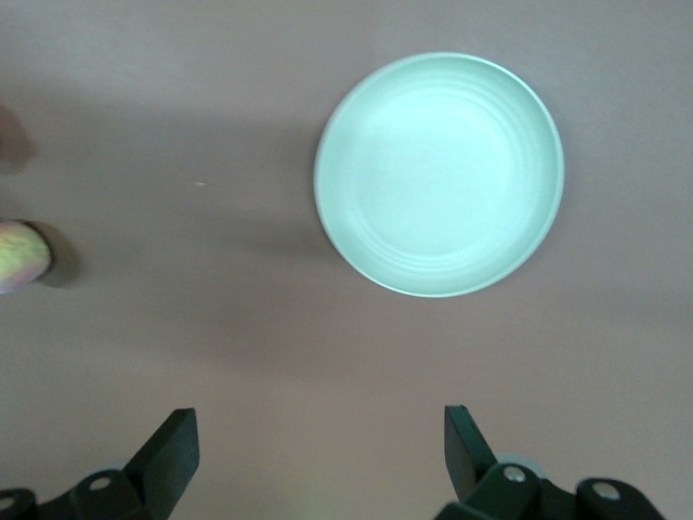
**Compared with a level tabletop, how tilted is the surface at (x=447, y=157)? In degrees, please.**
1 degree

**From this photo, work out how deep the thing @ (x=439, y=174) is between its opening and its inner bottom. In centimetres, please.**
1.5 cm

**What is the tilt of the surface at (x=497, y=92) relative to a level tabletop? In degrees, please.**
21 degrees

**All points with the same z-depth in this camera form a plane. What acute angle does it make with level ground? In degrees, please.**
20 degrees

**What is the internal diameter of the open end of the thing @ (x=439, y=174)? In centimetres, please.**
21.3 cm

